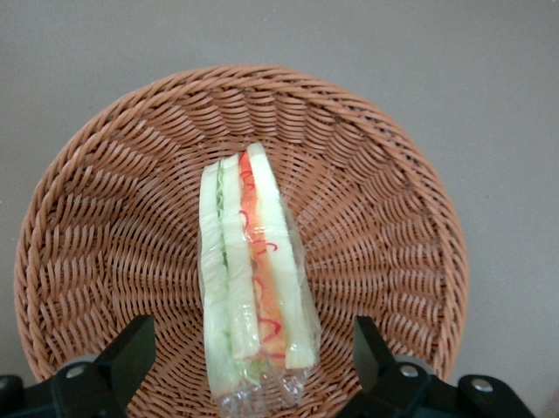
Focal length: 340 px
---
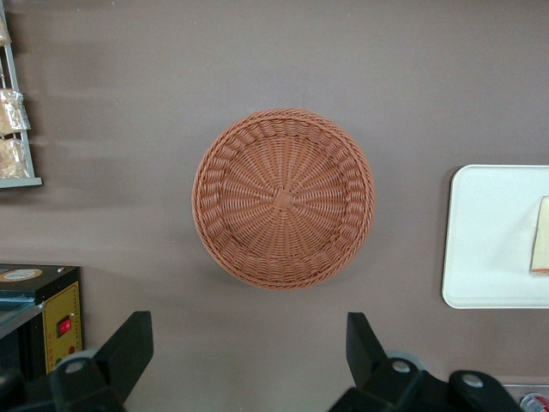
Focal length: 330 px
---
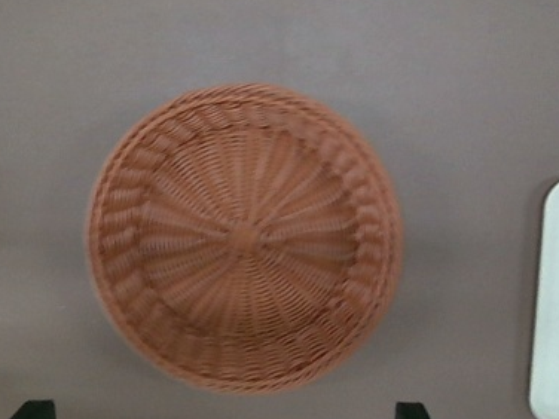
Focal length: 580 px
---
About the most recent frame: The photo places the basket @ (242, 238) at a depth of 578 mm.
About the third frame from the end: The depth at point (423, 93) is 268 mm.
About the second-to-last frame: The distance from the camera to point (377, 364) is 111 mm.
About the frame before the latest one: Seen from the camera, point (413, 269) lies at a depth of 613 mm.
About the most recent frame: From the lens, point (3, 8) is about 566 mm away.
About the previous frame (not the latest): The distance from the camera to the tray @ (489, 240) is 604 mm.
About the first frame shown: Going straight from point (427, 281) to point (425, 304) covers 16 mm.
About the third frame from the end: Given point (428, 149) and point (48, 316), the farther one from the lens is point (428, 149).
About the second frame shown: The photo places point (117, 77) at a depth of 557 mm.
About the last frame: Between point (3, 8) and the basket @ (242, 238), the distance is 326 mm.
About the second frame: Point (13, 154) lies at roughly 532 mm from the camera.
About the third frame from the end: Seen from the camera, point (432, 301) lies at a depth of 232 mm.
